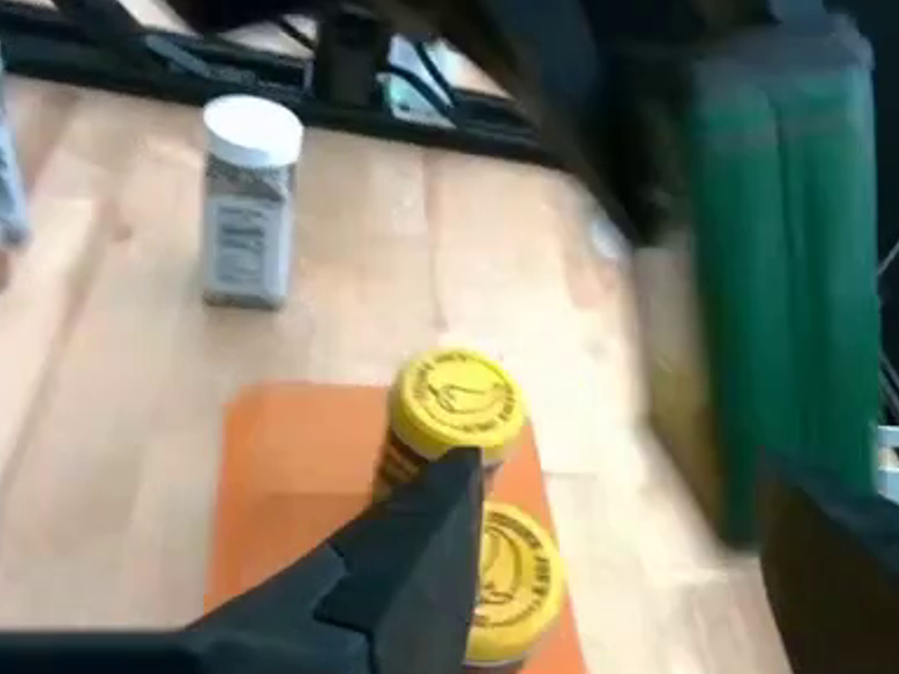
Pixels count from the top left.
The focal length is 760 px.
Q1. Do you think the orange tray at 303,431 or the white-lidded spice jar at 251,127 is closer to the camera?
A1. That would be the orange tray.

